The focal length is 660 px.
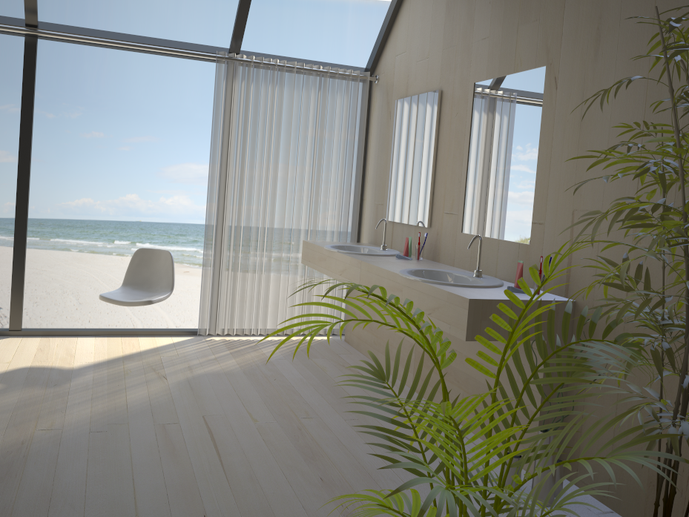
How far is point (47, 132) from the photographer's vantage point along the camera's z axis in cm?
1361

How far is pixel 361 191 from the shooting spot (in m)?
5.25

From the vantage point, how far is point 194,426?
3.18m

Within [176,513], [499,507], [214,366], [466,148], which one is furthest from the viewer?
[214,366]

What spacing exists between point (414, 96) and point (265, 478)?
2.73 m

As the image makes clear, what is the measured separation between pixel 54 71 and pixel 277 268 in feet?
35.9

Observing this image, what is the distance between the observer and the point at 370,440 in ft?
10.4

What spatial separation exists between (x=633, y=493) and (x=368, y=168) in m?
3.20

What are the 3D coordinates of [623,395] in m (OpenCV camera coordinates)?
(1.09, 0.54, 2.63)

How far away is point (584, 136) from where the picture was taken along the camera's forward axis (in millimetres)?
2858

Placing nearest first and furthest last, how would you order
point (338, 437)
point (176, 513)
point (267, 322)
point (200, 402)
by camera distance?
point (176, 513) < point (338, 437) < point (200, 402) < point (267, 322)

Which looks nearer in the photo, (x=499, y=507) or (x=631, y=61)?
(x=499, y=507)

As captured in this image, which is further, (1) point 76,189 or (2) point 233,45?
(1) point 76,189

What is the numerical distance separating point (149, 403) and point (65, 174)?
1185 centimetres

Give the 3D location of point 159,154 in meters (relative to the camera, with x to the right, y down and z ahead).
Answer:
(-4.13, -2.31, 14.45)

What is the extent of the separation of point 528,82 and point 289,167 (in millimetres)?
2172

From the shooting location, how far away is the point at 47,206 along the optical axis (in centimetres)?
1382

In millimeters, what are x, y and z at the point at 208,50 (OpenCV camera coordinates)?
(-1001, -1527, 4718)

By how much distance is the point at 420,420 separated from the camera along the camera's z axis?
155 centimetres

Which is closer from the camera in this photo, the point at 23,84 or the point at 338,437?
the point at 338,437

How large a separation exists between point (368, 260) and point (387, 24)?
1998mm

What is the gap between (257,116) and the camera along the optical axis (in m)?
4.77

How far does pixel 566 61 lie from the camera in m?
2.98
